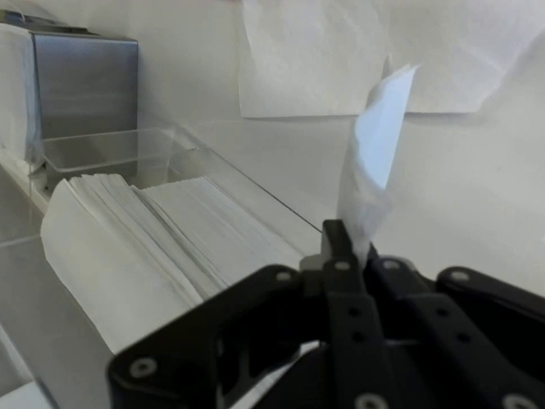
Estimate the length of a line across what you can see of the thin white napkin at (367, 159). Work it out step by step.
Physical size ≈ 1.8 cm
Edges: (345, 155), (392, 164)
Size in pixels = √((392 − 345)² + (164 − 155)²) = 48 px
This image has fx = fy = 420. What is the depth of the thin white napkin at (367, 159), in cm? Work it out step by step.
Depth = focal length × physical size ÷ size in pixels = 420 × 1.8 ÷ 48 = 15.8 cm
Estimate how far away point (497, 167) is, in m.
0.263
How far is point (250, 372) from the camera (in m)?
0.111
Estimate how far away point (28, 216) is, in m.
0.496
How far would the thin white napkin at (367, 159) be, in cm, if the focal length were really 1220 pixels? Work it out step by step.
Depth = focal length × physical size ÷ size in pixels = 1220 × 1.8 ÷ 48 = 45.8 cm
